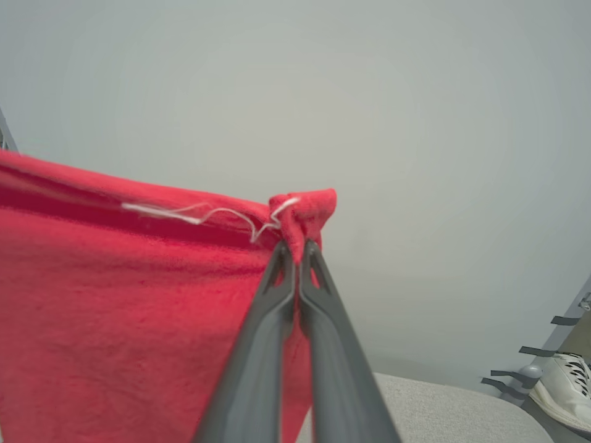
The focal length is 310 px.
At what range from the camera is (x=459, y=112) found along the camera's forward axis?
42.4cm

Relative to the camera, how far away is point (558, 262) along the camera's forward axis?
49.8cm

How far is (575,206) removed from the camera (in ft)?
1.469

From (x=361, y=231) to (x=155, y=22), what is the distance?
48.1 cm

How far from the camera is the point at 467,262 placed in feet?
1.763

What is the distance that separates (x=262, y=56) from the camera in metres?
0.445

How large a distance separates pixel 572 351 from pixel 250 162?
844 mm

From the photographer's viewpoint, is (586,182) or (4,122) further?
(4,122)

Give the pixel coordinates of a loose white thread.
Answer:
(195, 220)

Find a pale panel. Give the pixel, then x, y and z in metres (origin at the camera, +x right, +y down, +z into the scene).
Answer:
(386, 91), at (0.129, -0.185, 0.432)

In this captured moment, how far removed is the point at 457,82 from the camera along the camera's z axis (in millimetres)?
407

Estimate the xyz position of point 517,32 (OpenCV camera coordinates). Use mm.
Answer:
(271, -230, 362)

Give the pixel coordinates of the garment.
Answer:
(76, 295)

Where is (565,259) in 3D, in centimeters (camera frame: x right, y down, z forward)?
(44.1, 6.2, 49.2)

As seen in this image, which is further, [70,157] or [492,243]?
[70,157]

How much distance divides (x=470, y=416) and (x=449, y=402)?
30mm

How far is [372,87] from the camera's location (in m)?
0.433

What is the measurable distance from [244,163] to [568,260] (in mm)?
565

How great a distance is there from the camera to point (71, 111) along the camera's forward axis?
0.569 m

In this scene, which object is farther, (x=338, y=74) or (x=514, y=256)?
(x=514, y=256)
